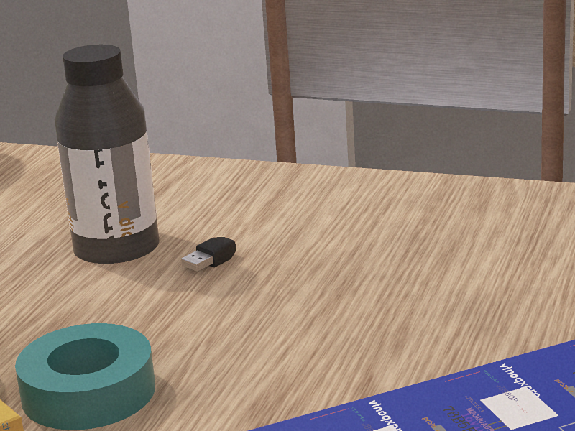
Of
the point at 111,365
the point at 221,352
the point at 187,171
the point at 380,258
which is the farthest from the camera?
the point at 187,171

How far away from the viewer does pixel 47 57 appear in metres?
4.133

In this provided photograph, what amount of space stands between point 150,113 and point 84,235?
2440 mm

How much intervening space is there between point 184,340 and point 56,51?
363.4 centimetres

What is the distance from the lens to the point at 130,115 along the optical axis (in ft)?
2.329

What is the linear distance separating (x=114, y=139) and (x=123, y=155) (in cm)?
1.0

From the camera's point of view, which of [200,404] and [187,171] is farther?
[187,171]

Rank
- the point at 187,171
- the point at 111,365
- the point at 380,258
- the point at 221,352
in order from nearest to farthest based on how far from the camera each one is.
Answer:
the point at 111,365 < the point at 221,352 < the point at 380,258 < the point at 187,171

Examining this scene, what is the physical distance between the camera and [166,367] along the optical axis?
24.80 inches

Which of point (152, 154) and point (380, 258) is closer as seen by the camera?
point (380, 258)

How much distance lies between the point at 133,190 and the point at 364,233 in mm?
128

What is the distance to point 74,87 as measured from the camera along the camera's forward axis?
0.706 m

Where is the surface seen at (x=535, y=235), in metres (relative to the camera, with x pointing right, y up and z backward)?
(0.133, -0.011, -0.731)

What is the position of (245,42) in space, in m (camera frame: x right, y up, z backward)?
(-0.092, 0.379, -2.994)

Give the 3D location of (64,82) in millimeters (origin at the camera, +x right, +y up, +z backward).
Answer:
(-637, 379, -3895)

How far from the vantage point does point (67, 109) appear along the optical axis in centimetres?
70.8

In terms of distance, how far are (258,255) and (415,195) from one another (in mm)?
112

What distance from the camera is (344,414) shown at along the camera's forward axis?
56.6 cm

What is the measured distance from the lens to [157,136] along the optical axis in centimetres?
316.7

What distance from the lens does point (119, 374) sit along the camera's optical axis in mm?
589

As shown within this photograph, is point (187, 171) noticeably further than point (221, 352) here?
Yes

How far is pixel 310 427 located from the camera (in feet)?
1.833
